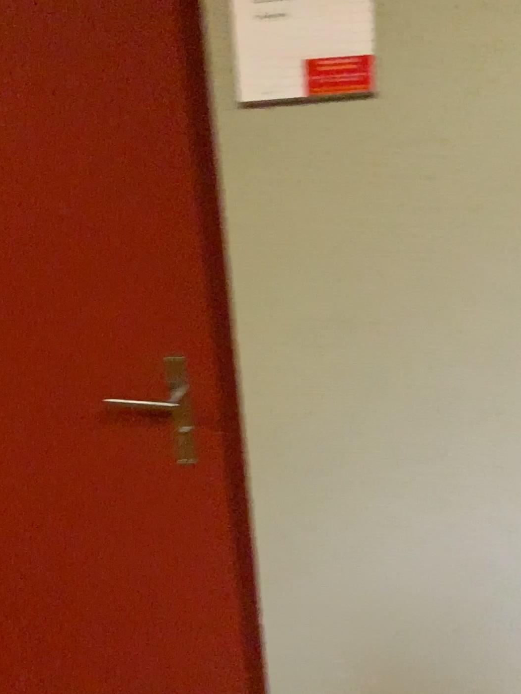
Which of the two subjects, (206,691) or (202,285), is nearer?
(202,285)

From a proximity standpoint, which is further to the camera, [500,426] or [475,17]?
[500,426]

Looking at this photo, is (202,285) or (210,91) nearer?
(210,91)

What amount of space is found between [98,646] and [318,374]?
0.83 meters

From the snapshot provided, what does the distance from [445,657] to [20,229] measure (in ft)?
3.73

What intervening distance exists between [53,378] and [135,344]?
19cm

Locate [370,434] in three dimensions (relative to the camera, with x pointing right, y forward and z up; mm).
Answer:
(195, 1395, -155)

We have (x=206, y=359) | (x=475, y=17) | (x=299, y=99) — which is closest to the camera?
(x=475, y=17)

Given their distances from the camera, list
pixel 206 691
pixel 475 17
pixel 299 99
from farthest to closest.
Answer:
pixel 206 691
pixel 299 99
pixel 475 17

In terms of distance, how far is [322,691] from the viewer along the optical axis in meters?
1.59

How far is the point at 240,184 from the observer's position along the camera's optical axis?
1317 mm

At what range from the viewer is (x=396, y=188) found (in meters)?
1.26

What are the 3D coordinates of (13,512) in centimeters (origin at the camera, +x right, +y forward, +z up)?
(-52, 165, -34)

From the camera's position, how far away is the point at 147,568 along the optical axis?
1624 millimetres

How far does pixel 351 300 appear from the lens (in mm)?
1328

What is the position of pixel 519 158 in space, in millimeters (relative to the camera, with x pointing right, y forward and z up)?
(393, 1206, 286)

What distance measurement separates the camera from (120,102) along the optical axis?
134 centimetres

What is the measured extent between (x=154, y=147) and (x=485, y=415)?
723mm

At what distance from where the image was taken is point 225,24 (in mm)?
1266

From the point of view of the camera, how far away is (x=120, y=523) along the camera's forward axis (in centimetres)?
160

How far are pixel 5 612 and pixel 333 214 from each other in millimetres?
1146

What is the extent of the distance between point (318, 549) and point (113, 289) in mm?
621

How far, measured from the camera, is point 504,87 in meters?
1.18
